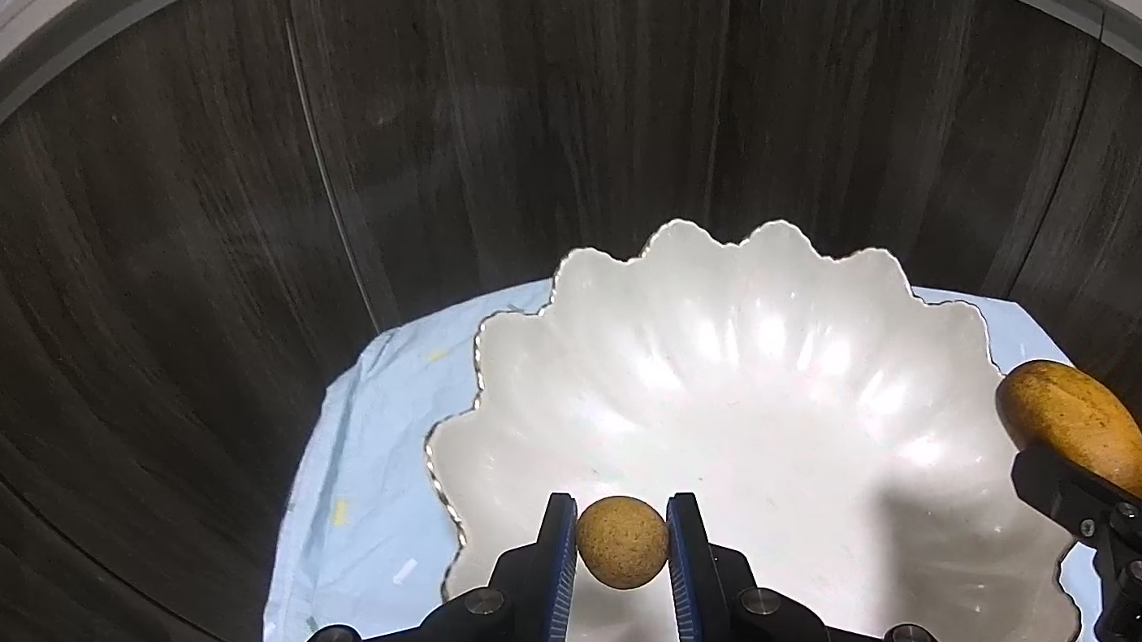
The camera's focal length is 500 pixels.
The white scalloped bowl at [787, 383] is where the small round tan fruit at [620, 531] needs to go. Does it have to move closer to the camera or farther from the camera?
(A) farther
(B) closer
Answer:
A
To get the small round tan fruit at [620, 531] over to the light blue cloth at [367, 538], would it have to move closer to the camera or farther from the camera?
(A) closer
(B) farther
Answer:
B
If the camera stays put, does the white scalloped bowl at [787, 383] need to go right or left to end up horizontally centred?
(A) left
(B) right
Answer:
A
